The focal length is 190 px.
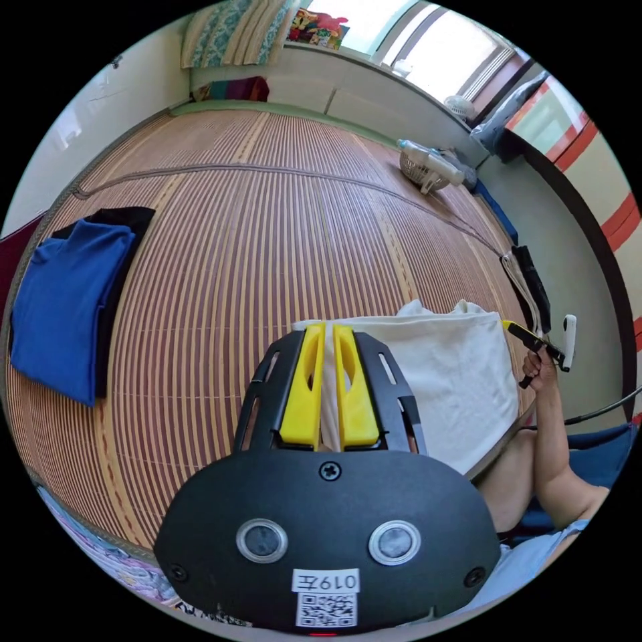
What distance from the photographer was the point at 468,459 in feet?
0.916

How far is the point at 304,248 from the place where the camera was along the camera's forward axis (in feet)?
0.982

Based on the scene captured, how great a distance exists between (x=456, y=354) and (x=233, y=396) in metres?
0.408

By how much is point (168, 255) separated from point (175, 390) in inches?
8.03

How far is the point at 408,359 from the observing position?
0.279 meters

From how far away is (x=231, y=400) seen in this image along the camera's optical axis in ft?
0.649

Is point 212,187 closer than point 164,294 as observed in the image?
No

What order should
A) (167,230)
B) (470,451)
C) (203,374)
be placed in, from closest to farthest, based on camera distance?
(203,374)
(167,230)
(470,451)

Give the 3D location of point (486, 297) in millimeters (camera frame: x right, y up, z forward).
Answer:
(548, 98, 491)

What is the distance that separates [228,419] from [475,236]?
1122 millimetres

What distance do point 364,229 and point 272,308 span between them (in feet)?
0.877

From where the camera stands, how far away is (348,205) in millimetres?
383

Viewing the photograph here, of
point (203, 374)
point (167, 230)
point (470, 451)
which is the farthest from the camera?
point (470, 451)

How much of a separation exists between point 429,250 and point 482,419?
454mm

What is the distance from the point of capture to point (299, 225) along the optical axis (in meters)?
0.315

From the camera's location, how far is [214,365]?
0.666 feet

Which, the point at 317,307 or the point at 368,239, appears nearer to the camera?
the point at 317,307

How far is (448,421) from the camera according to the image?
0.947 feet

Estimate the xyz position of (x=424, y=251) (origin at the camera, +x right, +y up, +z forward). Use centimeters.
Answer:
(25.9, 19.6, 42.2)

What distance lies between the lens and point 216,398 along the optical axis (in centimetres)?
19.2

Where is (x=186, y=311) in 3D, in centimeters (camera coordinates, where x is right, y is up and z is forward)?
(-18.2, 2.0, 20.8)

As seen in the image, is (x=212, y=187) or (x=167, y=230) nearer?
(x=167, y=230)

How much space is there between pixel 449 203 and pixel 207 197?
106.9 cm
